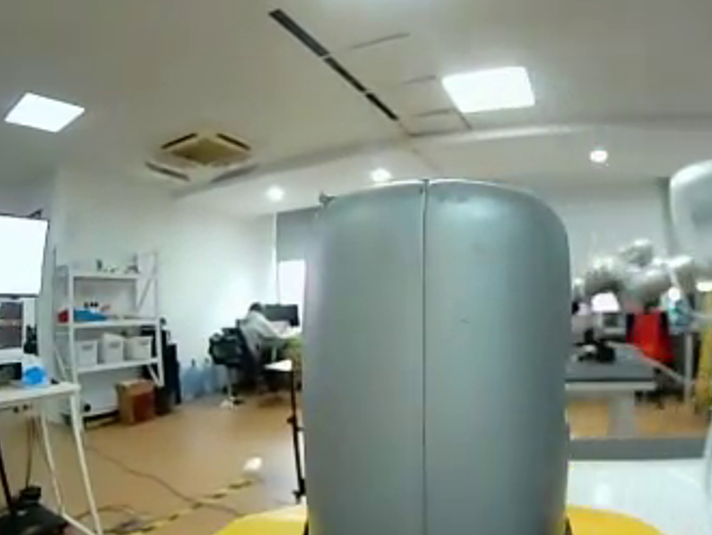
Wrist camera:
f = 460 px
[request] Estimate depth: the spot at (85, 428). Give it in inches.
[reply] 141.6
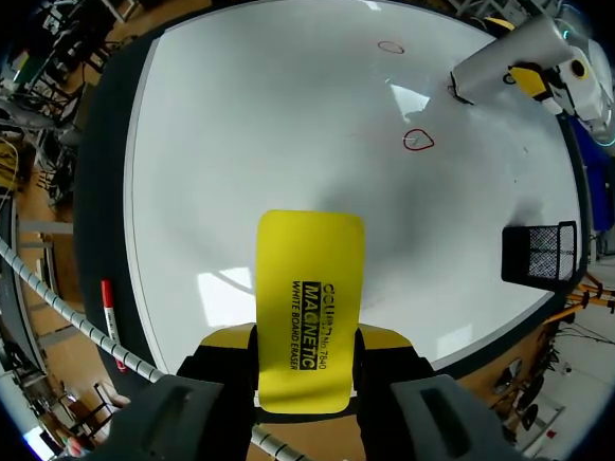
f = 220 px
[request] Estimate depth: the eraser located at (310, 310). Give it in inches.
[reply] 3.5
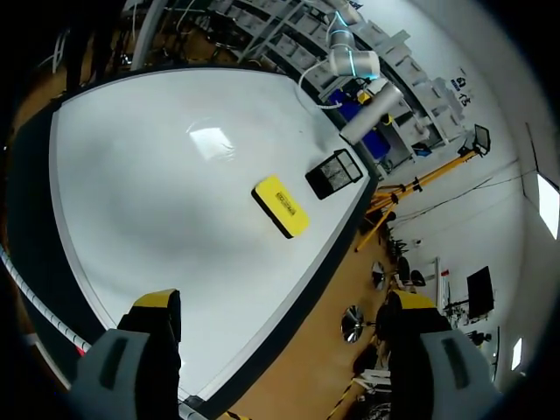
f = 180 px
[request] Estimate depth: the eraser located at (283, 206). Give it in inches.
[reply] 12.3
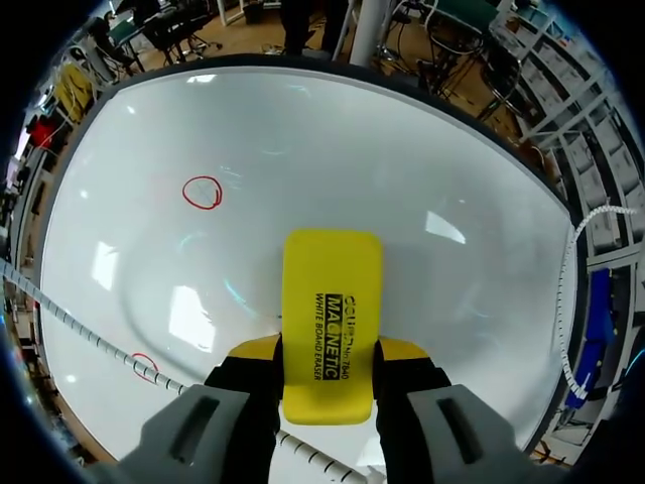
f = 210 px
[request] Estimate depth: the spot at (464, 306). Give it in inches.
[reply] 5.2
